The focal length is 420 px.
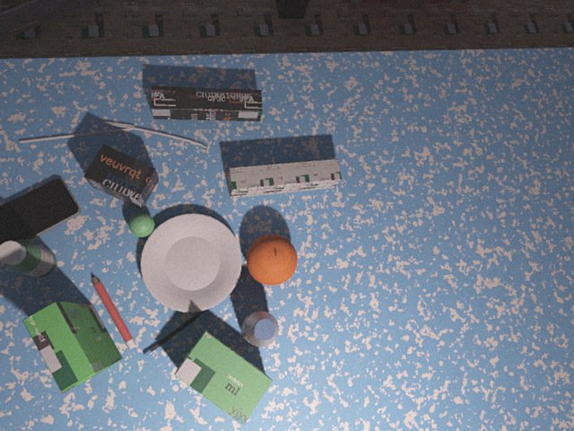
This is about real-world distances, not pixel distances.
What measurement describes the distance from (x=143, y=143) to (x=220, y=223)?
19.9 centimetres

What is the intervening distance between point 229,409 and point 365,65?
683 millimetres

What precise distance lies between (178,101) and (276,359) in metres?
0.47

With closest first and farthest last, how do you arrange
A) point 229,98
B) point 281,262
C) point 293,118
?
point 281,262, point 229,98, point 293,118

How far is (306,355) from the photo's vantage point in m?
0.70

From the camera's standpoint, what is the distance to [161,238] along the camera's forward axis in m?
0.69

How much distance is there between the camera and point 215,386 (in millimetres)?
594

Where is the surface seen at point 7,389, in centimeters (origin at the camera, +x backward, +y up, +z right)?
(-60.9, -25.3, -40.7)

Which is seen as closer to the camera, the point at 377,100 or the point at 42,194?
the point at 42,194

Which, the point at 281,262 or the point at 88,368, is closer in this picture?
the point at 88,368

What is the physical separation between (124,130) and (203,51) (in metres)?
1.23

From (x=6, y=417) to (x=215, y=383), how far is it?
306 millimetres

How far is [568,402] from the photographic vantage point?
77.3 centimetres

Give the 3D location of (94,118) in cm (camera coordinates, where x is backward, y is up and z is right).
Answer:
(-72.5, 16.7, -33.4)

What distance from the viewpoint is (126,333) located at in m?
0.65

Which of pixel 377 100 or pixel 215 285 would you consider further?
pixel 377 100

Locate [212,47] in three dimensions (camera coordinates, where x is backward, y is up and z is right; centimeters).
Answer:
(-182.6, 73.5, -32.7)

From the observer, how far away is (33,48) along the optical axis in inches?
65.79

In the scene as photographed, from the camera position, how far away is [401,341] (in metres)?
0.74

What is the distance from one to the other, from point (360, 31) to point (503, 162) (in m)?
1.37

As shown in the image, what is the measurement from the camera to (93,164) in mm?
649

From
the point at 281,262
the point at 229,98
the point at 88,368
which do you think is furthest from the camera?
the point at 229,98

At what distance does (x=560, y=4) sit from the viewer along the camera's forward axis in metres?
2.29
